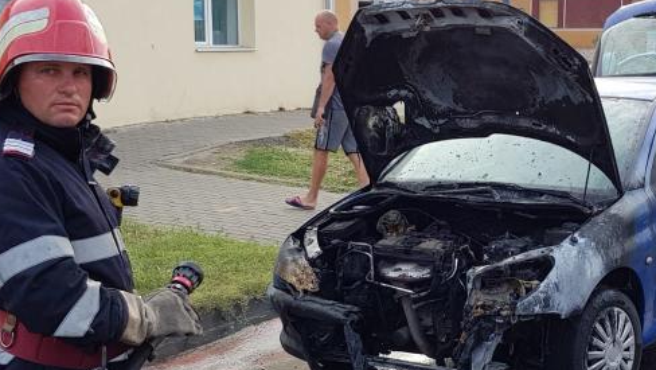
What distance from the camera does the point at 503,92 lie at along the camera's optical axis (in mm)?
5674

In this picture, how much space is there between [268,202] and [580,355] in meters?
6.38

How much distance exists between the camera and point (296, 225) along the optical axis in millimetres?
9954

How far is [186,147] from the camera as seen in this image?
14891 mm

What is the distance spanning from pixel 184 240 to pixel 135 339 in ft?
20.1

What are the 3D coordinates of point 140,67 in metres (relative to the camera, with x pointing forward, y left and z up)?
(16.74, 2.77, 1.73)

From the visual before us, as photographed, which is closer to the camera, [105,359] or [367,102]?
[105,359]

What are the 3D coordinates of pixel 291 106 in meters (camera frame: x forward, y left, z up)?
(19.96, 0.65, 1.39)

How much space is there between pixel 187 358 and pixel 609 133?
281 centimetres

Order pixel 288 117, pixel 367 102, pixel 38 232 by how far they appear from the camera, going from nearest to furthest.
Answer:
1. pixel 38 232
2. pixel 367 102
3. pixel 288 117

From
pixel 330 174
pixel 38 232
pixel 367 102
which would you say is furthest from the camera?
pixel 330 174

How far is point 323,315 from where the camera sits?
211 inches

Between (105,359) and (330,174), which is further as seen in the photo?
(330,174)

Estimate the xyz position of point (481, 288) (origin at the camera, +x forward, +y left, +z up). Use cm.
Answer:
(508, -71, -48)

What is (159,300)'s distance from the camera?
2.98 metres

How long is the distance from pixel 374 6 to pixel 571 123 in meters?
1.16

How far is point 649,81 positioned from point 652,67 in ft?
13.1

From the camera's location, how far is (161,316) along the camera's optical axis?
294cm

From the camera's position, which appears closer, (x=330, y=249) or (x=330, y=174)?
(x=330, y=249)

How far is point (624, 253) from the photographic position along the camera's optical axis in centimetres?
540

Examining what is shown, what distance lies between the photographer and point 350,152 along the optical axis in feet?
37.4

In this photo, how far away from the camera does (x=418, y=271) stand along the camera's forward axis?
533cm

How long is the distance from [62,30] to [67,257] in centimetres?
57
